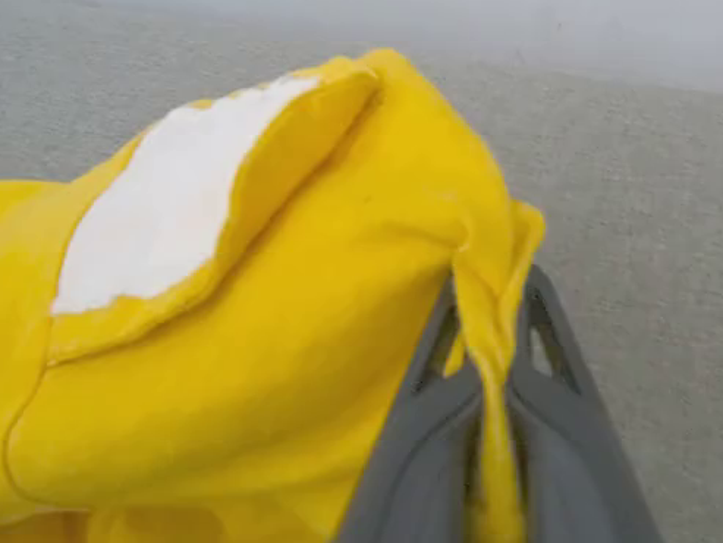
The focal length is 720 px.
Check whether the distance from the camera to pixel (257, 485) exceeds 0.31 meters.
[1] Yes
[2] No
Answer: 2
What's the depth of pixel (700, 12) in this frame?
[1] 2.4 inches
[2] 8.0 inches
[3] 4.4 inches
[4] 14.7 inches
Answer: 4
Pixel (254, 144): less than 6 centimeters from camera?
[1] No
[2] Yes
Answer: 1
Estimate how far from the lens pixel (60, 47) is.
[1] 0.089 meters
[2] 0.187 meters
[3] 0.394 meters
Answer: 3
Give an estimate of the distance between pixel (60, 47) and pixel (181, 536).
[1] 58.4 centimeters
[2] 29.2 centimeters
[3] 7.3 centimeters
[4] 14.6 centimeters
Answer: 2
